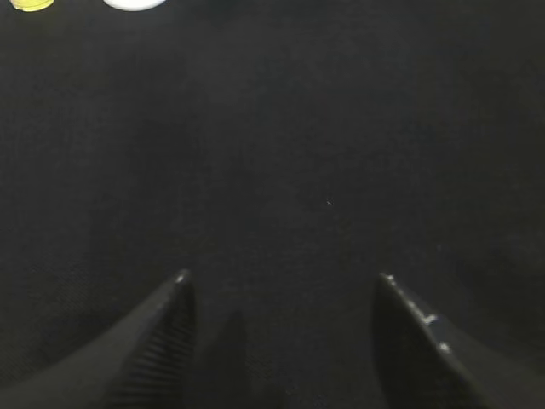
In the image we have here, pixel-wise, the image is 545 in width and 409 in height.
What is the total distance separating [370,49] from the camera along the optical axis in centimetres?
43.3

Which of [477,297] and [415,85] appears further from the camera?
[415,85]

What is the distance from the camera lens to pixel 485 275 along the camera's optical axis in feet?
0.93

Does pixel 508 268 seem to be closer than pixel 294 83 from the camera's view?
Yes

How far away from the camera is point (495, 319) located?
26.6 cm

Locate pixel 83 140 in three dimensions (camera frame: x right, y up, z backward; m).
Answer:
(-0.157, 0.042, -0.350)

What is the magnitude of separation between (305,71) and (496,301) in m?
0.26

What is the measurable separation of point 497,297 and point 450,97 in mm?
190

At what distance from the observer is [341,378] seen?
245mm

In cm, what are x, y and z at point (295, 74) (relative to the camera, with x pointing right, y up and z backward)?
(2.2, 11.3, -40.8)

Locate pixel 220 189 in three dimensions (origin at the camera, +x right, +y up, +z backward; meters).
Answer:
(-0.040, 0.001, -0.321)

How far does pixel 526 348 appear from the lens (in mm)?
256

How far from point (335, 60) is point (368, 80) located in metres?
0.04

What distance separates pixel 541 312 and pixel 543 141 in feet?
0.50

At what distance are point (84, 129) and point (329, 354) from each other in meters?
0.27

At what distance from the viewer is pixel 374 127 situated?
362mm

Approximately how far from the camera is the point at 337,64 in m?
0.42

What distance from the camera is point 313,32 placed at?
44.9cm

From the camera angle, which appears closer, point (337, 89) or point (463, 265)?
point (463, 265)

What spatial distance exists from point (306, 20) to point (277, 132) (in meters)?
0.17

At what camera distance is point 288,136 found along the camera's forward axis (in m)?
0.36
